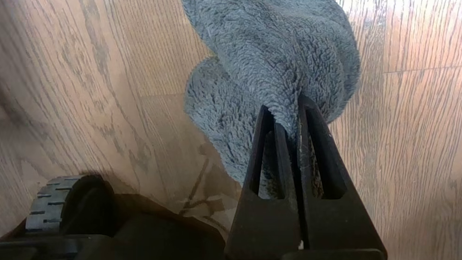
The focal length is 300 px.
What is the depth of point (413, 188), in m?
0.550
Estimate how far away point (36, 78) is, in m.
0.460
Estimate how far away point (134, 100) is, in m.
0.478
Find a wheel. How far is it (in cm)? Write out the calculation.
Position in the image: (72, 209)
Edge pixels: (31, 204), (113, 204)
Span in the image = 113 - 31 = 82 px
True span ≈ 13.1 cm
Depth = focal length × true span / span in the image = 300 × 13.1 / 82 = 47.9 cm
